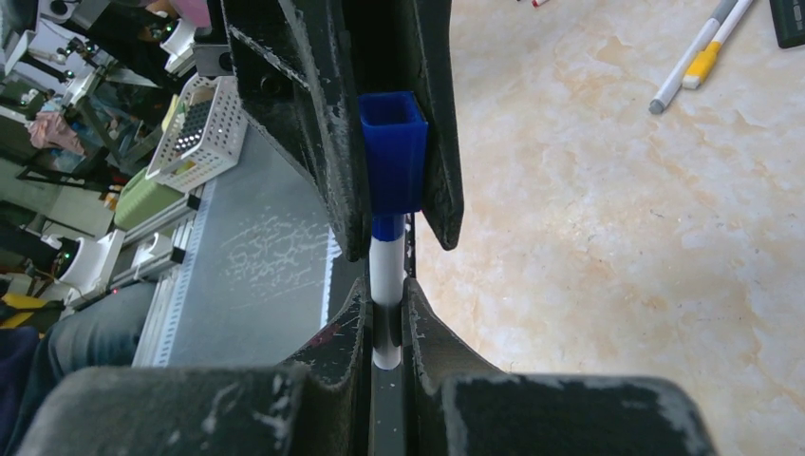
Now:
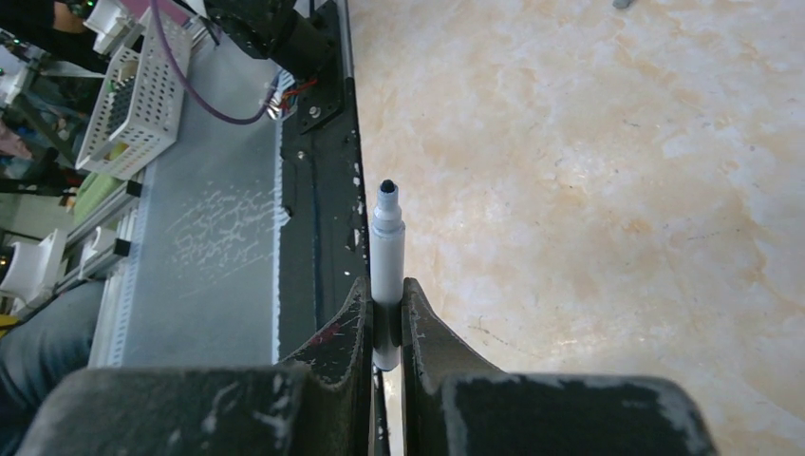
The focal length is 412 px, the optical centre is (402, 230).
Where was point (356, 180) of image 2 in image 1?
[407, 227]
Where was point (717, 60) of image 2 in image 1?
[733, 171]
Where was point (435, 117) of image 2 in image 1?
[484, 181]
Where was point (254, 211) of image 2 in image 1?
[309, 240]
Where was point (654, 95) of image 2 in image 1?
[678, 192]
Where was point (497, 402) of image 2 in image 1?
on the gripper
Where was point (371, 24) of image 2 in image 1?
hidden
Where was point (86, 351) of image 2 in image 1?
[132, 346]
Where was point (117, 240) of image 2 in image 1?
[174, 248]
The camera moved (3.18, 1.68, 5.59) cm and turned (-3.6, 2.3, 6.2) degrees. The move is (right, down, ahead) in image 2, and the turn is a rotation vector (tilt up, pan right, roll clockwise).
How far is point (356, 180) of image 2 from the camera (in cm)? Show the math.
Same point in image 1: (407, 227)
Lens distortion: small
Corrected for the turn = (407, 227) rotated by (3.6, -2.3, -6.2) degrees = (389, 201)
Parallax in x = 389 - 356 = 33 px
Pixels from centre = 389 - 402 = -13 px
Depth = (focal length * move right - pixels from centre * move ahead) / parallax = (412 * 3.18 - (-13) * 5.59) / 33 = (1310.16 - (-72.67)) / 33 = 1382.83 / 33 = 41.9 cm
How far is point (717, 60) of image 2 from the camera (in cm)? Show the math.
Same point in image 1: (733, 171)
Lens distortion: small
Corrected for the turn = (733, 171) rotated by (3.6, -2.3, -6.2) degrees = (701, 112)
Parallax in y = 112 - 60 = 52 px
Pixels from centre = 112 - 230 = -118 px
Depth = (focal length * move down - pixels from centre * move ahead) / parallax = (412 * 1.68 - (-118) * 5.59) / 52 = (692.16 - (-659.62)) / 52 = 1351.78 / 52 = 26.0 cm
